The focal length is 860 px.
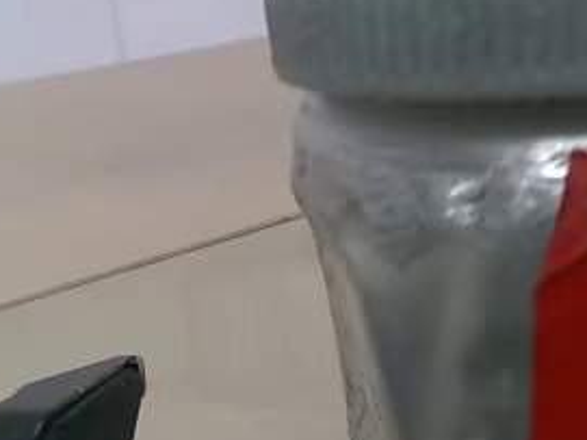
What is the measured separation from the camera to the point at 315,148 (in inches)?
2.71

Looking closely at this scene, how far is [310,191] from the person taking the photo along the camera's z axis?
2.75 inches

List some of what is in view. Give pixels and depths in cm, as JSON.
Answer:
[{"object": "lid", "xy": [564, 5], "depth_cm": 5.8}]

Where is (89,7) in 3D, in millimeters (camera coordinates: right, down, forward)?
(-147, -153, 658)

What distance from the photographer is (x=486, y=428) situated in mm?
62

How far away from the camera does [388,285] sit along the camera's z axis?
0.211ft

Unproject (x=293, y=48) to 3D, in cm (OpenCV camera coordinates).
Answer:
(0.0, -1.3, 6.7)

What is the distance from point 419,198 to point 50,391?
43mm

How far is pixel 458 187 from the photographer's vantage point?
61mm

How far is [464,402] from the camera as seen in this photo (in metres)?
0.06

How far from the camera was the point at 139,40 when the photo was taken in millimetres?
696

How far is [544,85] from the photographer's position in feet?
0.19
